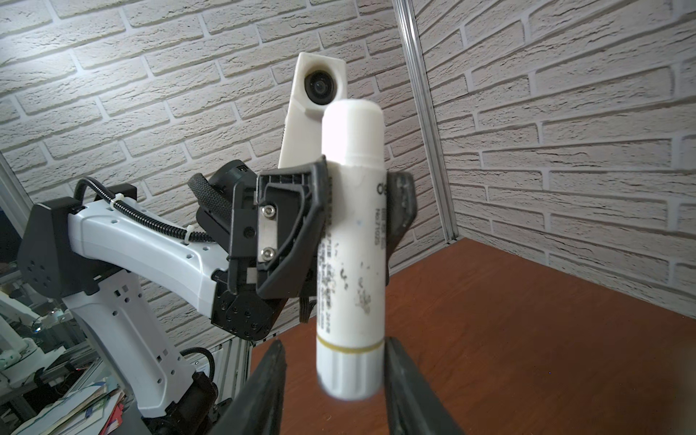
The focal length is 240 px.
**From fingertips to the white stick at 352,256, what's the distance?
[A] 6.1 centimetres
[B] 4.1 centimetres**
B

